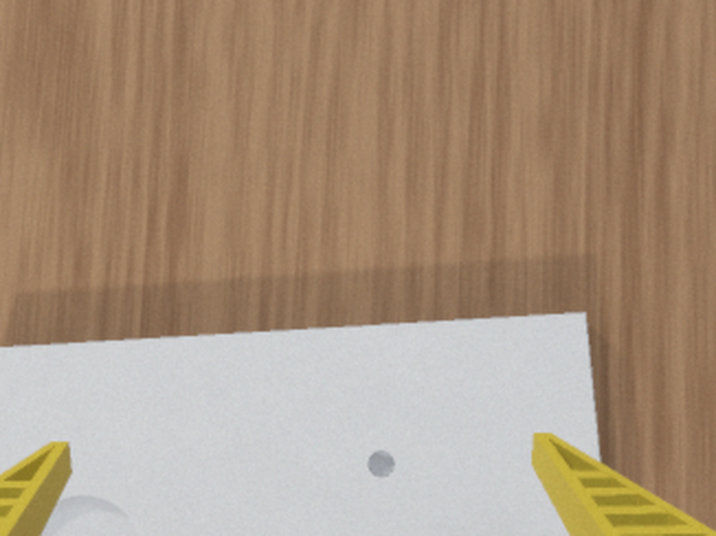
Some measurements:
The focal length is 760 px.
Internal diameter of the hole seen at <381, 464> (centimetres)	0.9 centimeters
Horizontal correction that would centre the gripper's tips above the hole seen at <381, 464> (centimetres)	2.1 centimeters
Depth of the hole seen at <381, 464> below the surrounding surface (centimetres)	0.4 centimeters
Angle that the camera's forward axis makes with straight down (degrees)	7°
